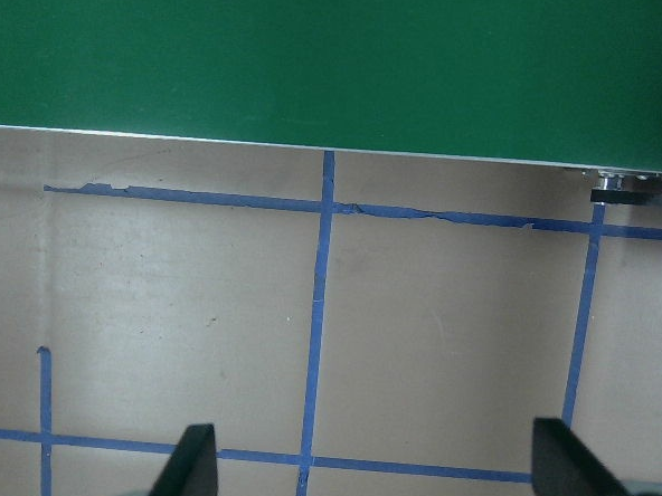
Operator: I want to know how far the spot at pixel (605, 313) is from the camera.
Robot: 46.8 cm
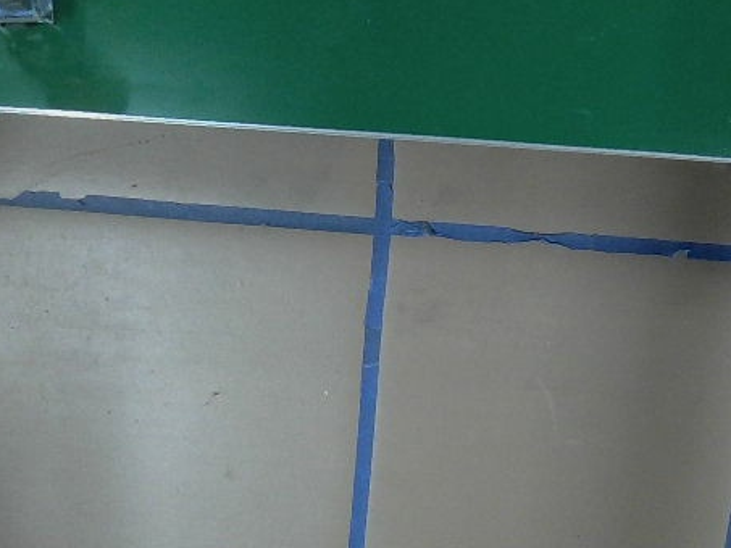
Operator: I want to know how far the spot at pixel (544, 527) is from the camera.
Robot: 46.1 cm
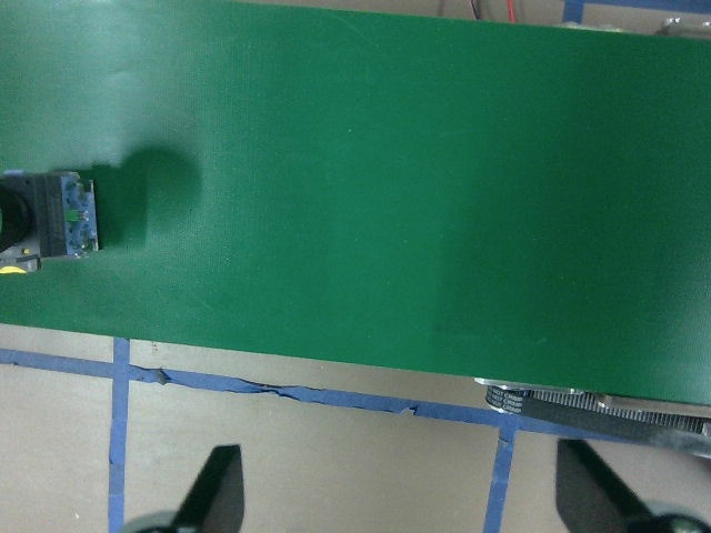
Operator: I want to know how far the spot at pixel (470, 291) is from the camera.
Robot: 22.6 cm
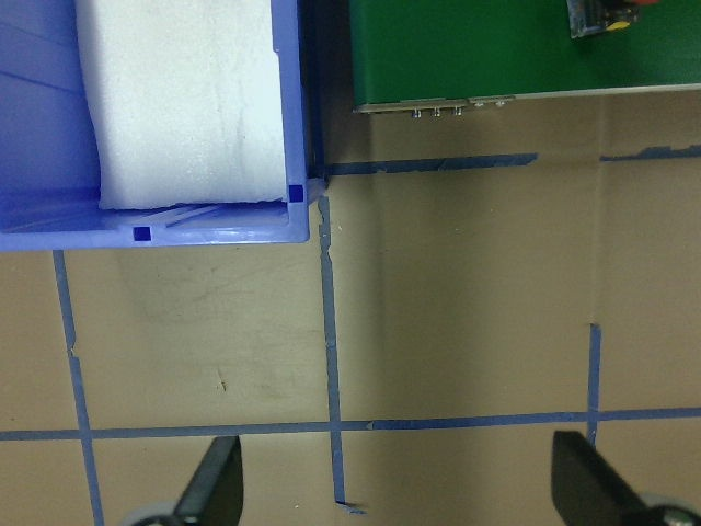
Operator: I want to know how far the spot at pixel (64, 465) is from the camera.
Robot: 49.6 cm
